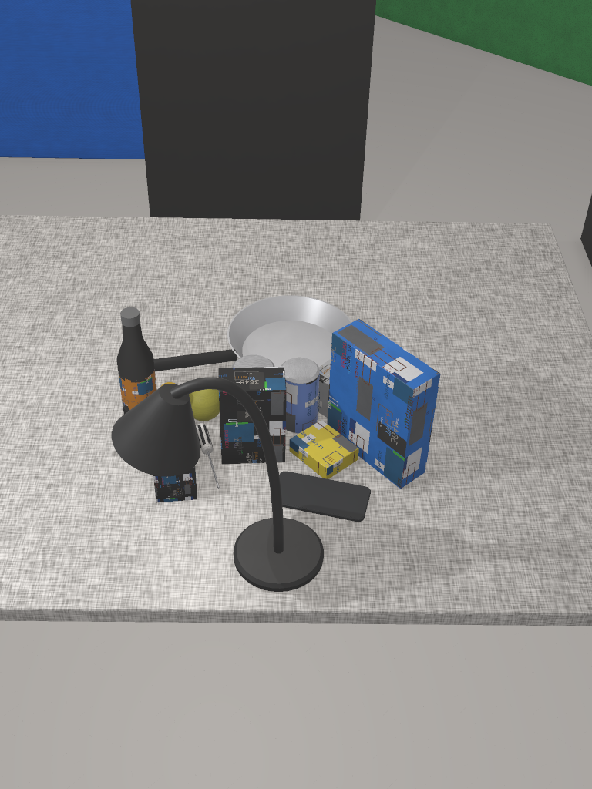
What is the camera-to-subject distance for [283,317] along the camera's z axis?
1913mm

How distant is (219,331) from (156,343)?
0.12m

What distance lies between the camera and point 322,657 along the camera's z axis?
81.94 inches

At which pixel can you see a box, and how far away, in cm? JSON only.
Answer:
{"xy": [381, 401], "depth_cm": 152.4}

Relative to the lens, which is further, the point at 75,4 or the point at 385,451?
the point at 75,4

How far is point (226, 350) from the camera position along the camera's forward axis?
1.77 meters

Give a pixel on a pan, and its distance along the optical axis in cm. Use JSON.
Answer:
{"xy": [274, 333], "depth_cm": 188.5}

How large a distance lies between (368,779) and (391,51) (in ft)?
11.46

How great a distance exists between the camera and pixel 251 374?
61.03 inches

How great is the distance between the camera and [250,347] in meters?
1.85

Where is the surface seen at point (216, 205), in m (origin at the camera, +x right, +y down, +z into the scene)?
(-0.259, -0.614, 3.176)

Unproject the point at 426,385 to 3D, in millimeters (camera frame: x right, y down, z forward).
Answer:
(196, -13, 1468)

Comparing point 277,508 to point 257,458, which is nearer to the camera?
point 277,508

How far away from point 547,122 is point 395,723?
2.80 metres

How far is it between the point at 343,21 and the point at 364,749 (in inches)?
76.93

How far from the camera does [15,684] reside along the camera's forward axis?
2.02 metres

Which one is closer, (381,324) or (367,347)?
(367,347)

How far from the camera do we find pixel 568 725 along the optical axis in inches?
77.76

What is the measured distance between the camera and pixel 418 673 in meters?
2.06
